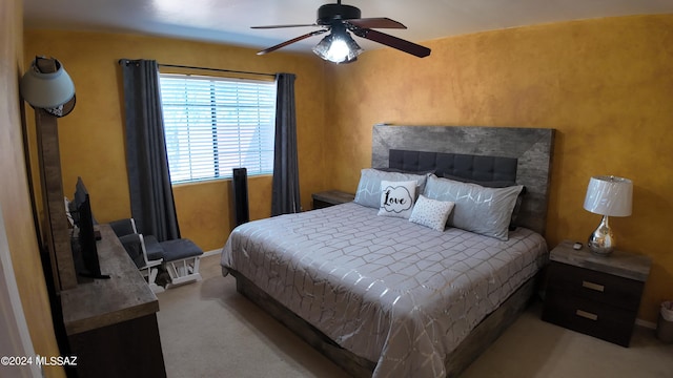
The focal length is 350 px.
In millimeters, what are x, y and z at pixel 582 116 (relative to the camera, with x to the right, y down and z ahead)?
(2043, -608, 2926)

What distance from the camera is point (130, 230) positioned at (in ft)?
11.5

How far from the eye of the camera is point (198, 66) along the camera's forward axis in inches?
154

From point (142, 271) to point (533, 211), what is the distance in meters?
3.62

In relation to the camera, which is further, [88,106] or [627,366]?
[88,106]

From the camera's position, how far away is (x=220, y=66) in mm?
4070

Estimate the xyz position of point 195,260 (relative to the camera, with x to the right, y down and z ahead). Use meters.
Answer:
(-1.43, 0.73, 3.57)

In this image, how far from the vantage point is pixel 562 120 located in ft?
9.95

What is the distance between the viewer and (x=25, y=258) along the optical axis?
41.7 inches

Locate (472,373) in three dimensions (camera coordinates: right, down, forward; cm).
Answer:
(89, 120, 229)

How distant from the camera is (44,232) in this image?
2434mm

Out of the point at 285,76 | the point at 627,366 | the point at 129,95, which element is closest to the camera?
the point at 627,366

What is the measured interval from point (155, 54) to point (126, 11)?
39.7 inches

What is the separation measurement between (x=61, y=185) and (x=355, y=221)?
2275 mm

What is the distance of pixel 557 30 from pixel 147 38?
3.82m

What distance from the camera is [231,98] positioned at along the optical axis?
14.0 feet

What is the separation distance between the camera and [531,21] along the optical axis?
2.94 m

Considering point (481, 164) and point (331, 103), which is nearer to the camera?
point (481, 164)

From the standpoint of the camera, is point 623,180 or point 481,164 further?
point 481,164

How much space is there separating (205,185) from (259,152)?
83 centimetres

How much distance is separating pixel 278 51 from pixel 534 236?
3551mm

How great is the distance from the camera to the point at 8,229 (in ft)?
2.73

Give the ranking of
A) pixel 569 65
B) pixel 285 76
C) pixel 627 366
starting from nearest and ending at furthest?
pixel 627 366
pixel 569 65
pixel 285 76
